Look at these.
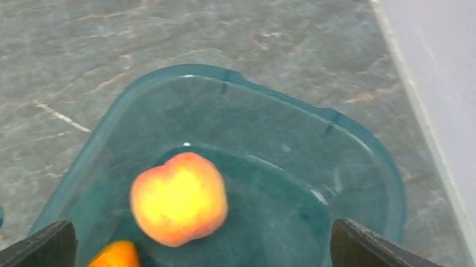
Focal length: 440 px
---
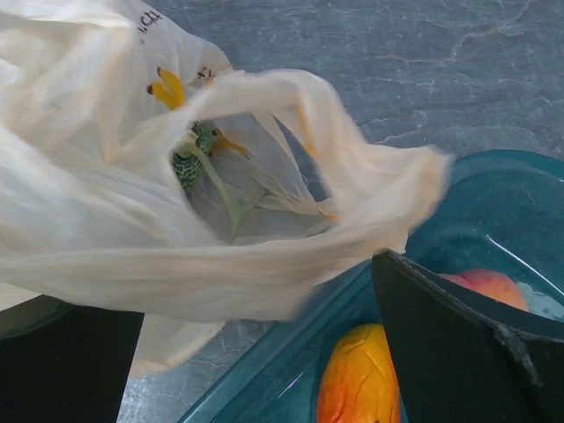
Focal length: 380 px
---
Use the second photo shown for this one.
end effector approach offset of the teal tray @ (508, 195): 0.10 m
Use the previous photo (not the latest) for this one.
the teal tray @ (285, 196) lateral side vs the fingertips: right
